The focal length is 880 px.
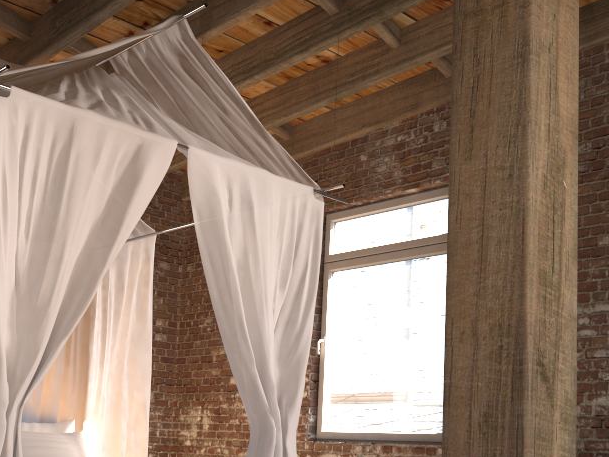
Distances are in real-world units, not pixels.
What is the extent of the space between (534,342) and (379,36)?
151 inches

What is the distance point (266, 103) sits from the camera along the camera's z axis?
6763 mm

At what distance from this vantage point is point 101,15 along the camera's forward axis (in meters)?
5.21

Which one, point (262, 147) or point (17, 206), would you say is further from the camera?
point (262, 147)

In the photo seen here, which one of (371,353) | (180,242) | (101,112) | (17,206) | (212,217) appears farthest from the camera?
(180,242)

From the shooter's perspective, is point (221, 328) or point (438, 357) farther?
point (438, 357)

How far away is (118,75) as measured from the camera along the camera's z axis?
14.8 ft

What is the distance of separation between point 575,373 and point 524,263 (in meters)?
0.40

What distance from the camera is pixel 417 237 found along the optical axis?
21.0ft

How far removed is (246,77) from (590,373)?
2.90 metres

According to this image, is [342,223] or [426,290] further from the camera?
[342,223]

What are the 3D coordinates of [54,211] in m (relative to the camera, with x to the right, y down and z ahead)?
(-0.97, -0.07, 3.41)

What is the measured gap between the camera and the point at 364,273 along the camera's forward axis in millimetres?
6691

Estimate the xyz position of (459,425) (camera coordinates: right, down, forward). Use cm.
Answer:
(46, 58, 258)

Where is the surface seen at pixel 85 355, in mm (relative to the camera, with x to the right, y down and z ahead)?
(-1494, 862, 5918)

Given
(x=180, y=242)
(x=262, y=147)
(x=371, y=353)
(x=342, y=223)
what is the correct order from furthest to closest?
(x=180, y=242) > (x=342, y=223) > (x=371, y=353) > (x=262, y=147)

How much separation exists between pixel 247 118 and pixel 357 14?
55.5 inches

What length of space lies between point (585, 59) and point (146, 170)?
3.17m

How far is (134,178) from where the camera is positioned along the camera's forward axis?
3673mm

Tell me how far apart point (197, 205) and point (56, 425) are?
246cm

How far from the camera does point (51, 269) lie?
3.35 metres

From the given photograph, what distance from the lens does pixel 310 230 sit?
14.4 ft

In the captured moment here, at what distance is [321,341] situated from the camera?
6787 mm
